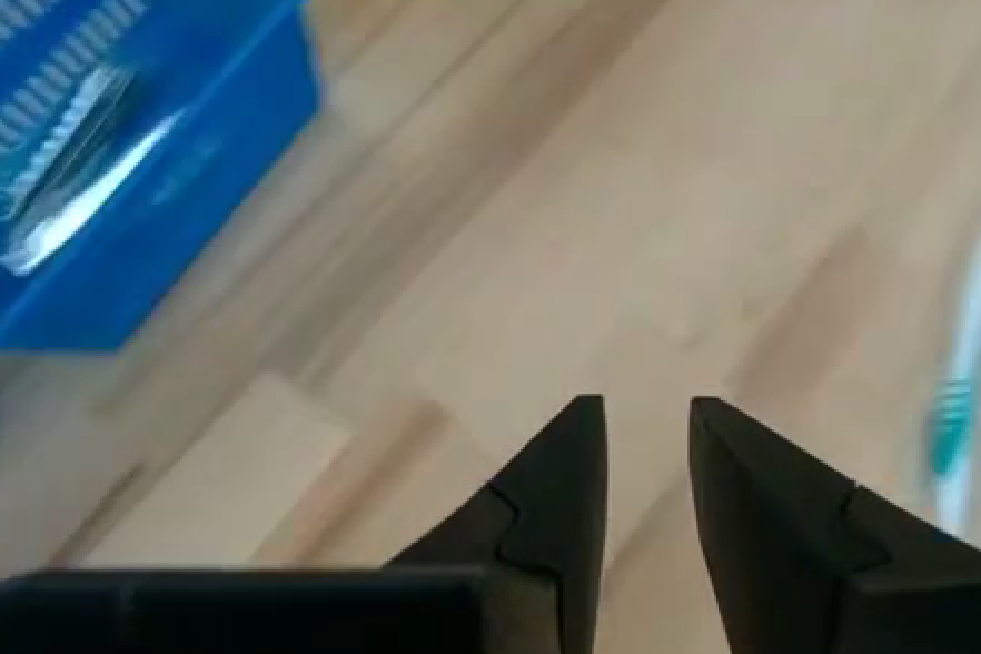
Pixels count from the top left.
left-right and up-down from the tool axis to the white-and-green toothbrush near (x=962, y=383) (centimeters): right by 11.2, down by 4.7
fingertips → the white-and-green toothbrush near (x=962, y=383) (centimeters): 16.7
